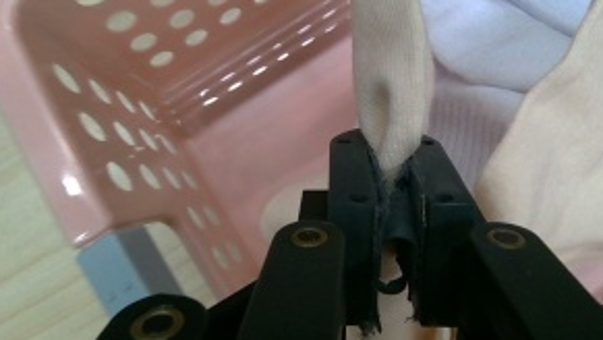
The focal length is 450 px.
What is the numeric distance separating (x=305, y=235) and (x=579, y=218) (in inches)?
3.13

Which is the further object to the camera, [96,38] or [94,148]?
[96,38]

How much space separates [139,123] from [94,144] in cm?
3.9

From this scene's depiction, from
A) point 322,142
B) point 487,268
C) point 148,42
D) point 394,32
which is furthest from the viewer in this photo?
point 322,142

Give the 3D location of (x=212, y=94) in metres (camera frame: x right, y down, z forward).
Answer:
(-0.036, -0.031, 0.188)

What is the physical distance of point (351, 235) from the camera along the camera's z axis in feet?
0.267

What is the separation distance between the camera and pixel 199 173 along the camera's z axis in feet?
0.598

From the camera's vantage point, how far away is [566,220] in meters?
0.110

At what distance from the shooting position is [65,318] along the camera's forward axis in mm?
190

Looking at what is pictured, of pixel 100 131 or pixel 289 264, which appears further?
pixel 100 131

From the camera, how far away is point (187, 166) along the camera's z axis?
173mm

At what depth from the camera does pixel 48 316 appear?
19.0 cm

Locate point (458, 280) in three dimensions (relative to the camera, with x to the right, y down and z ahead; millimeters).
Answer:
(29, 20, 80)

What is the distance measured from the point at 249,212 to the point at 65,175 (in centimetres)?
8.6

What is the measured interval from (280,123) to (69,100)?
0.085 metres

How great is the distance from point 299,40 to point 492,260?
0.466 ft

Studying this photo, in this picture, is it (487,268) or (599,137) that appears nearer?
(487,268)

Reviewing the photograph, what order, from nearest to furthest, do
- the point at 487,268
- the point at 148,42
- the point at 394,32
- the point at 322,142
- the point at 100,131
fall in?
the point at 487,268 → the point at 394,32 → the point at 100,131 → the point at 148,42 → the point at 322,142

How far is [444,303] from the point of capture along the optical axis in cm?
8.2

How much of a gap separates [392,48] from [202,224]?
87 millimetres

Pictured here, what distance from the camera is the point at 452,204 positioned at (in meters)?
0.079

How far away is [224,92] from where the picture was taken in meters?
0.188

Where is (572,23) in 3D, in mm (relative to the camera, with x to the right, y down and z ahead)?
(99, -53, 153)
